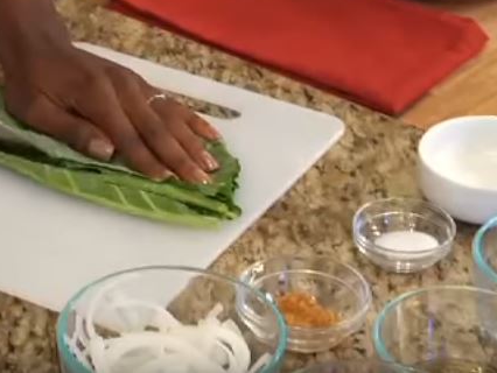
the red cloth napkin at [296, 19] or the glass bowl of salt at [403, 233] farther away ... the red cloth napkin
